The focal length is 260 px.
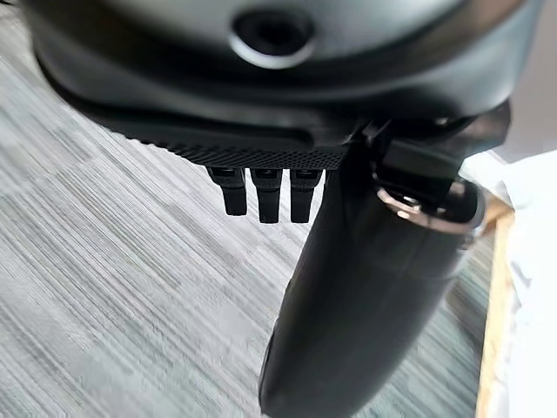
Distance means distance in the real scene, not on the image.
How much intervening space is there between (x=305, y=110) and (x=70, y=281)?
2.233ft

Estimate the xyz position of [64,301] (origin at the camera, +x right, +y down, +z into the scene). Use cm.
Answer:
(-44.6, 16.2, 51.9)

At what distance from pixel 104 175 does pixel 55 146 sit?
0.137 meters

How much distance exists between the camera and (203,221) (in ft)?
2.287

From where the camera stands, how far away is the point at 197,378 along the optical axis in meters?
0.545

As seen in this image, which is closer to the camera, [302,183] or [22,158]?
[302,183]

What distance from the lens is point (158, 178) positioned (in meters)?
0.715

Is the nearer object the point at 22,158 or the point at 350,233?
the point at 350,233

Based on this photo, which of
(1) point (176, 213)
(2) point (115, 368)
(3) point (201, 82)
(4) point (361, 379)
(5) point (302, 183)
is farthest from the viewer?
(1) point (176, 213)

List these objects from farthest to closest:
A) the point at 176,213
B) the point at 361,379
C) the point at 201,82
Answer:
1. the point at 176,213
2. the point at 361,379
3. the point at 201,82

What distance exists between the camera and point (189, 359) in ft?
1.819

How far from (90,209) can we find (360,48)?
0.753 m

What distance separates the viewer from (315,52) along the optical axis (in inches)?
1.75

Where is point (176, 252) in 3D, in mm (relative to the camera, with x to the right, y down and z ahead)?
(-278, 79, 639)

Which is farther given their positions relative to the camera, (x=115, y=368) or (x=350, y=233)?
(x=115, y=368)

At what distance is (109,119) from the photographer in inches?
2.20

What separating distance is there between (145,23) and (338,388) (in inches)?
3.65

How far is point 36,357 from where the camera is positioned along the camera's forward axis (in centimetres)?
46.2

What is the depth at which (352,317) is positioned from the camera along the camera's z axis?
6.6cm

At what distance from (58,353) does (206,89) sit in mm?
650

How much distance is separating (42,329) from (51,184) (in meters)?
0.331

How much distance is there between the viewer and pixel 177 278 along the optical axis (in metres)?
0.618

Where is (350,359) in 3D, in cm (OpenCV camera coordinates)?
(1.6, 3.7, 7.0)
